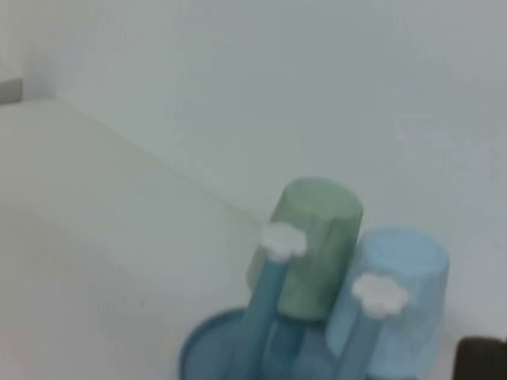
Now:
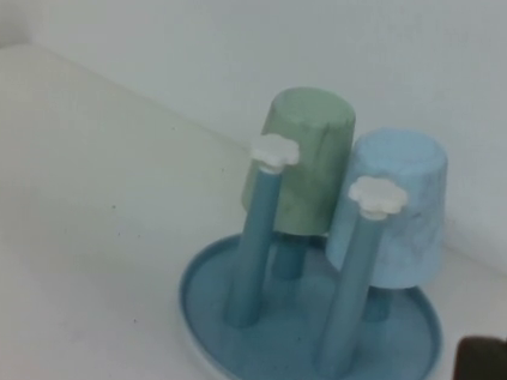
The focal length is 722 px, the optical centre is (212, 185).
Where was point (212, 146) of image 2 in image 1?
[221, 214]
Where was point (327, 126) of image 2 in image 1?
[335, 219]
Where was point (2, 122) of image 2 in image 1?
[22, 174]
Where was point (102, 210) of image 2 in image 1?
[111, 270]
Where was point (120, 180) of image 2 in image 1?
[130, 241]
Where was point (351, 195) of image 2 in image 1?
[354, 291]
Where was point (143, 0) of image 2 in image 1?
[167, 68]
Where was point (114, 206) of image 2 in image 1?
[122, 268]
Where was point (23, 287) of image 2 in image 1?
[29, 343]
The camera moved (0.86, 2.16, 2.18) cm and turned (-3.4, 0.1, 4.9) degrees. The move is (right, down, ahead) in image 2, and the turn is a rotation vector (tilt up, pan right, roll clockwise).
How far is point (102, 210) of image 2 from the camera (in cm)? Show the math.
Same point in image 1: (111, 270)
Lens distortion: small
Corrected for the turn = (111, 270) rotated by (3.4, -0.1, -4.9) degrees = (116, 235)
Disparity in y = 235 - 210 = 25 px
Pixels from centre = 235 - 185 = 50 px
Depth = (focal length * move down - pixels from centre * move ahead) / disparity = (722 * 2.16 - 50 * 2.18) / 25 = (1559.52 - 109) / 25 = 1450.52 / 25 = 58.0 cm
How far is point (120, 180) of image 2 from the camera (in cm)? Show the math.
Same point in image 1: (130, 241)
Lens distortion: small
Corrected for the turn = (130, 241) rotated by (3.4, -0.1, -4.9) degrees = (132, 205)
Disparity in y = 205 - 180 = 25 px
Pixels from centre = 205 - 185 = 20 px
Depth = (focal length * move down - pixels from centre * move ahead) / disparity = (722 * 2.16 - 20 * 2.18) / 25 = (1559.52 - 43.6) / 25 = 1515.92 / 25 = 60.6 cm
